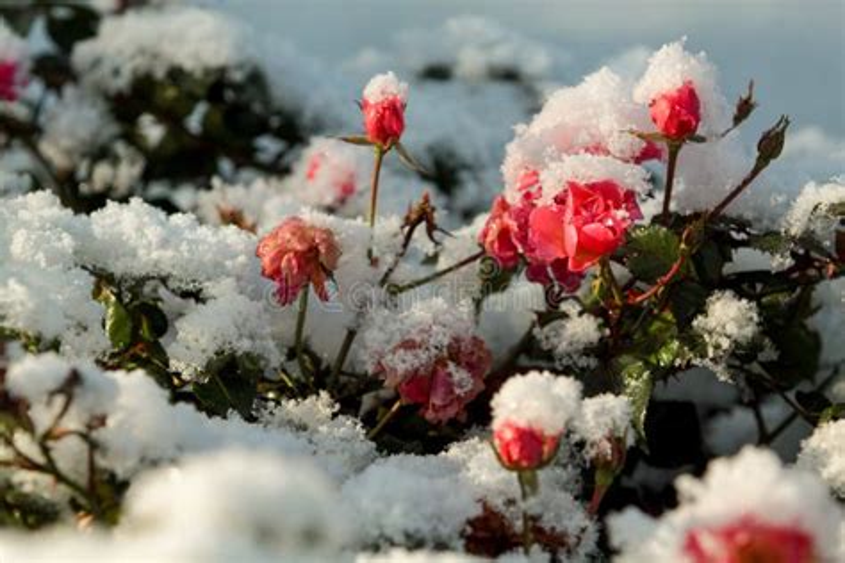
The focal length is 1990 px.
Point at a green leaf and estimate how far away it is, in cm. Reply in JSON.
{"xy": [637, 392], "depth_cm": 80.1}
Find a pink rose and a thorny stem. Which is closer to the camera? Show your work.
Pink rose: at (582, 223), depth ≈ 79.3 cm
Thorny stem: at (375, 198), depth ≈ 89.7 cm
Depths: 79.3 < 89.7
Answer: pink rose
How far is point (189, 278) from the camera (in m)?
0.82
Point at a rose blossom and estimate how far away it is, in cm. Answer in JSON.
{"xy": [437, 375], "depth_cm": 80.7}
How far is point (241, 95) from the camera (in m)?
1.31
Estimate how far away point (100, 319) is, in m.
0.78
